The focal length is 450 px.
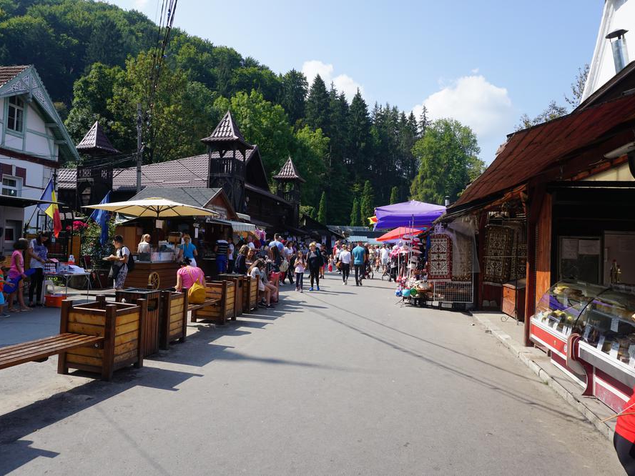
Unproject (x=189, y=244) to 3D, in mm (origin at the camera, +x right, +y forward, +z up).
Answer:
(-4358, 15173, -230)

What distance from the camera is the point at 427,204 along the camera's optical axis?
16.8 m

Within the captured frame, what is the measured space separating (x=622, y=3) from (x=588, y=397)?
11.8m

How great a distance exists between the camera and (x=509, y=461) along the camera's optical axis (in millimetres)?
3830

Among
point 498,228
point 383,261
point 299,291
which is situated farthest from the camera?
point 383,261

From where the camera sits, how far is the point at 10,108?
18.3 metres

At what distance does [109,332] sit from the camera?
539 cm

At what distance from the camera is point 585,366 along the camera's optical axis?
5305mm

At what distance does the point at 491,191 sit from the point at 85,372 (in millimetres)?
7417

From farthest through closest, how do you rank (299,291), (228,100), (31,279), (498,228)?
(228,100) → (299,291) → (498,228) → (31,279)

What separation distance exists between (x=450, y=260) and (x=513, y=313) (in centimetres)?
261

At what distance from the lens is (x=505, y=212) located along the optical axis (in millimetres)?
11887

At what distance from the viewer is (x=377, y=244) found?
5544 cm

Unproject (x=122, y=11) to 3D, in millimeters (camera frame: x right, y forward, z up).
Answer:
(-34084, 78017, 39566)

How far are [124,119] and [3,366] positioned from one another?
44.6 metres

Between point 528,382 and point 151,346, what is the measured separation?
546 cm

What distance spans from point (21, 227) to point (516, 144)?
42.6 ft

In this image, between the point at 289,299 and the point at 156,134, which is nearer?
the point at 289,299

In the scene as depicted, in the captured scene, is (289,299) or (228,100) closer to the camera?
(289,299)

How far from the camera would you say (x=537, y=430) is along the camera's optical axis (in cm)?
457

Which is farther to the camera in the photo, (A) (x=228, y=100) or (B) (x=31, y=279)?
(A) (x=228, y=100)

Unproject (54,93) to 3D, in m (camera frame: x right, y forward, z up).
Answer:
(-35.15, 59.53, 19.27)

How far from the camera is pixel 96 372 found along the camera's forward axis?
5.48 m
